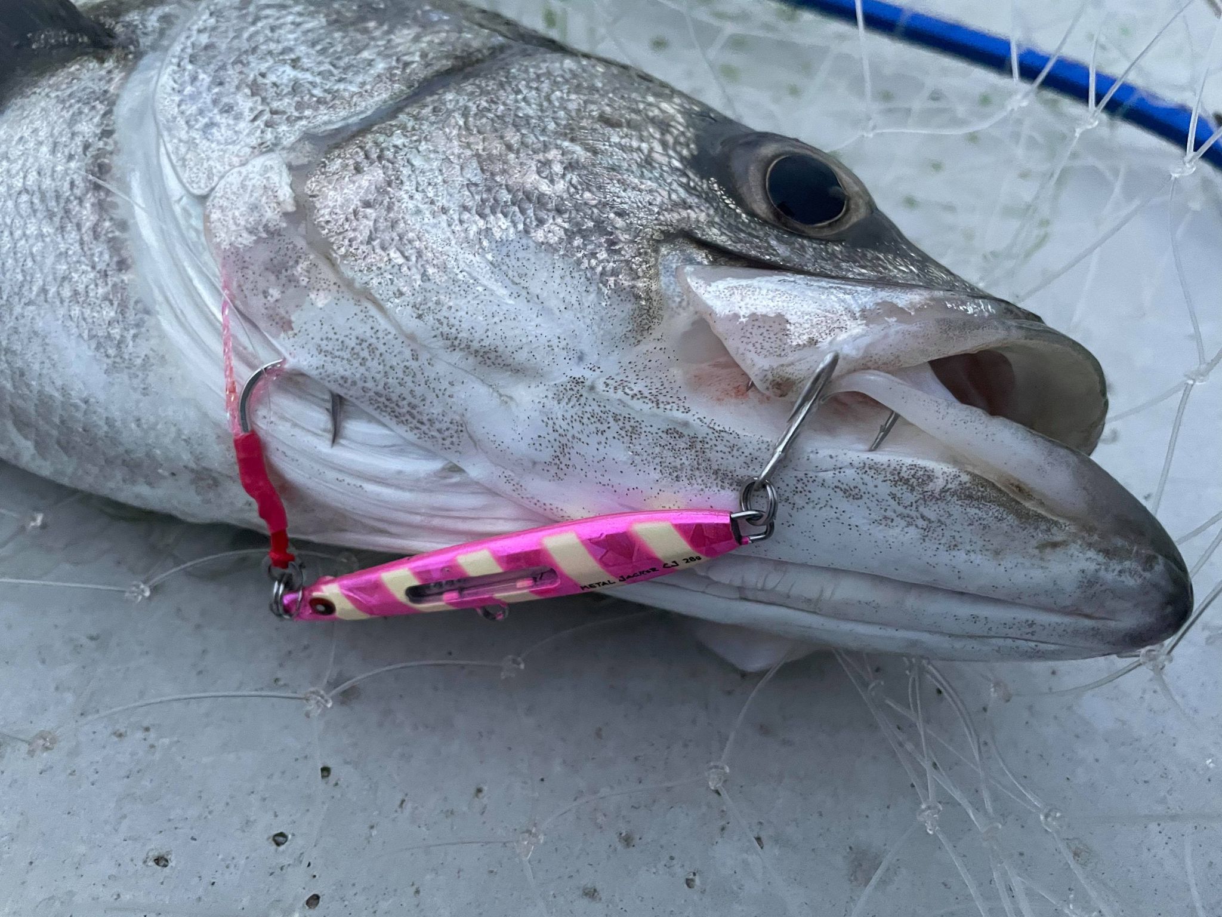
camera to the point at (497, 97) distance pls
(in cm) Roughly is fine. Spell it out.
Twenty centimetres.
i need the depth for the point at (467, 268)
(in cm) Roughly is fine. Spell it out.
Nineteen centimetres.
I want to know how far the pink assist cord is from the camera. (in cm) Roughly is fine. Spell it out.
Twenty centimetres.
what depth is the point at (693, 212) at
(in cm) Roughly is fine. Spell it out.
Nineteen centimetres.
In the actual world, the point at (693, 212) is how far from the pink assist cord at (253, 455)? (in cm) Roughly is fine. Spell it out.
Eight centimetres.
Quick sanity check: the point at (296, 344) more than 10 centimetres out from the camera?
Yes.
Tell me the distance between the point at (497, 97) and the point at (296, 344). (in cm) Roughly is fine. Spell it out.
Five centimetres.
